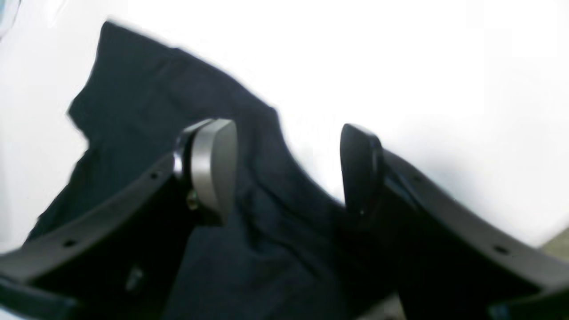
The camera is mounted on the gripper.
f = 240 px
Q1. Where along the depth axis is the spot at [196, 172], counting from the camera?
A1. Its depth is about 80 mm.

